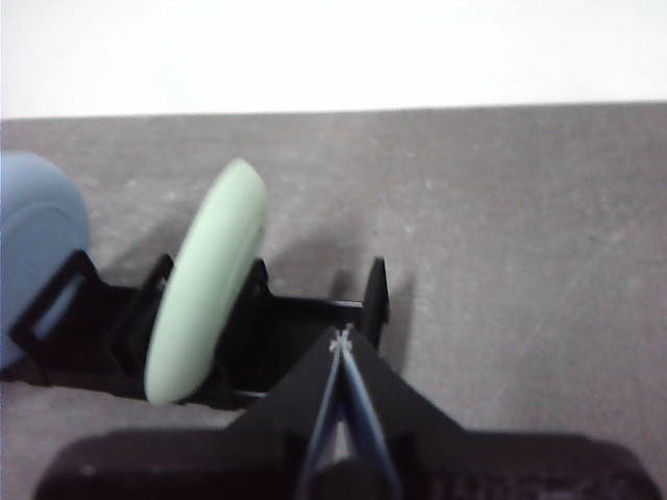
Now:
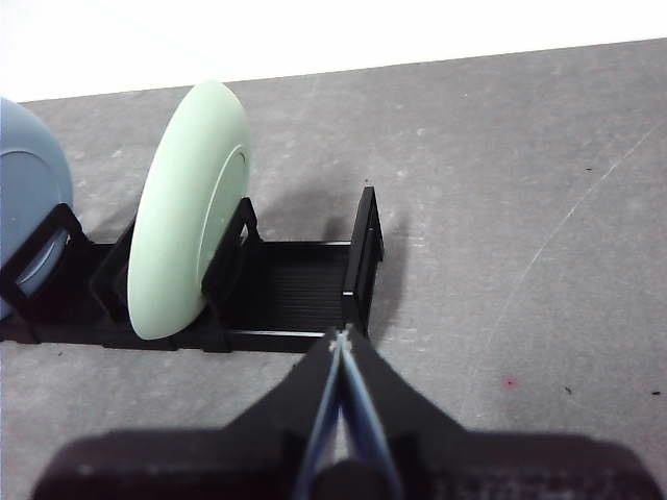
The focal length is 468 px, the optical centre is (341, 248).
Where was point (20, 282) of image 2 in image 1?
[33, 327]
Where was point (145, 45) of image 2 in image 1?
[163, 74]
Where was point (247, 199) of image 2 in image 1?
[260, 261]
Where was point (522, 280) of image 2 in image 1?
[522, 355]
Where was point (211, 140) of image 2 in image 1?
[233, 225]
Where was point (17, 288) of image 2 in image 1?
[30, 331]
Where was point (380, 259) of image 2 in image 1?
[386, 321]
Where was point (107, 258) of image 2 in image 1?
[125, 316]
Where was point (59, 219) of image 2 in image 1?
[75, 266]
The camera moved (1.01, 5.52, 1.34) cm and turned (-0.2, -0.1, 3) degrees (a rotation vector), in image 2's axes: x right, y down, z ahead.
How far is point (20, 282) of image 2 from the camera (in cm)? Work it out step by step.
Match in image 1: (33, 327)
Lens distortion: small
Without the rotation = (33, 327) rotated by (0.2, 0.1, -3) degrees = (39, 341)
Parallax in y = 341 - 282 = 59 px
Pixels from centre = 341 - 248 = 93 px
Depth = (focal length * move down - pixels from centre * move ahead) / parallax = (468 * 5.52 - 93 * 1.34) / 59 = (2583.36 - 124.62) / 59 = 2458.74 / 59 = 41.7 cm
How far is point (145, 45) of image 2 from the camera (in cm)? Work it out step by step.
Match in image 1: (163, 74)
Lens distortion: small
Without the rotation = (163, 74) rotated by (0.2, 0.1, -3) degrees = (155, 82)
Parallax in y = 82 - 45 = 37 px
Pixels from centre = 82 - 248 = -166 px
Depth = (focal length * move down - pixels from centre * move ahead) / parallax = (468 * 5.52 - (-166) * 1.34) / 37 = (2583.36 - (-222.44)) / 37 = 2805.8 / 37 = 75.8 cm
